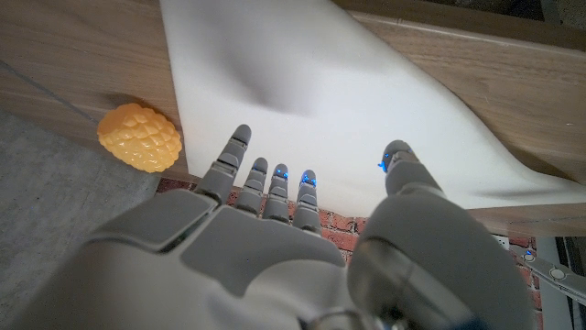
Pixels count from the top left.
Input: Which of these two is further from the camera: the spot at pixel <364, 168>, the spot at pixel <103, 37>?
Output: the spot at pixel <364, 168>
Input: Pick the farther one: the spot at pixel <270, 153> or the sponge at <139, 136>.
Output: the spot at pixel <270, 153>
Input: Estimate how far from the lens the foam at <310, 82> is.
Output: roughly 7.9 inches
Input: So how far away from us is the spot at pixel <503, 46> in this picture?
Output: roughly 5.6 inches
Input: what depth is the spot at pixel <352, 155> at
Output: roughly 12.9 inches
